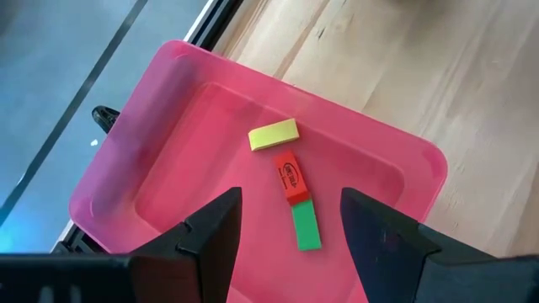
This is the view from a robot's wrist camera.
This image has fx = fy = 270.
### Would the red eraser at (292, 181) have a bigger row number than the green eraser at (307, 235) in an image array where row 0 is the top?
no

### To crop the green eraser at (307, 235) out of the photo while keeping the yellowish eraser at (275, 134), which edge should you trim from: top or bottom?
bottom

